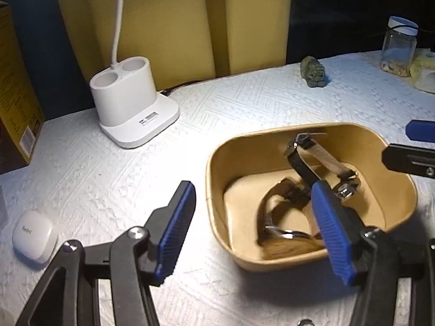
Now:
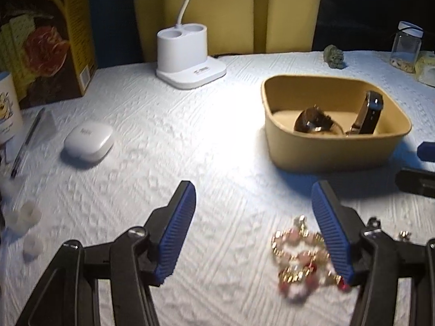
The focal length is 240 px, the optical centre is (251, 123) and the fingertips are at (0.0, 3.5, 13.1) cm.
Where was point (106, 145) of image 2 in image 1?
[50, 244]
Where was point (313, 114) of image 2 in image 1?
[283, 189]
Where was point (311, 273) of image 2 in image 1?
out of view
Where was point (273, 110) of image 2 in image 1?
[231, 183]
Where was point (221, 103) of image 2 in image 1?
[170, 168]
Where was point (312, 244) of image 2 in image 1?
out of view
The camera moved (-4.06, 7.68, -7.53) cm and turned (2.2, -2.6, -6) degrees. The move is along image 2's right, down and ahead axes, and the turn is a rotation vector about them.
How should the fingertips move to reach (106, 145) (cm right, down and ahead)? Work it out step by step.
Match in image 1: (50, 244)
Lens distortion: too large to triangulate
Estimated depth ≈ 22.3 cm
Right of the camera ≈ -15.6 cm
Down from the camera ≈ 2.4 cm
Offset = (right, down, depth) - fingertips = (-15.6, 2.4, 22.3) - (0.0, 3.5, 13.1) = (-15.6, -1.1, 9.2) cm
Between the fingers? no
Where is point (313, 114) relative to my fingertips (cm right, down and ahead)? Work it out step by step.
Match in image 1: (283, 189)
Lens distortion: small
With the camera's turn undone = (283, 189) rotated by (-2.2, 2.6, 6) degrees = (287, 203)
Disparity in y = 203 - 114 = 89 px
Pixels from centre = 203 - 123 = 80 px
Depth = (focal length · move down - pixels from centre · move ahead) / disparity = (240 · 7.68 - 80 · (-7.53)) / 89 = (1843.2 - (-602.4)) / 89 = 2445.6 / 89 = 27.5 cm
Right of the camera = (x - centre x) · depth / focal length = (313 - 251) · 27.5 / 240 = 7.1 cm
Down from the camera = (y - centre y) · depth / focal length = (114 - 123) · 27.5 / 240 = -1.0 cm
Offset = (right, down, depth) - fingertips = (7.1, -1.0, 27.5) - (0.0, 3.5, 13.1) = (7.1, -4.5, 14.4) cm
Between the fingers? no
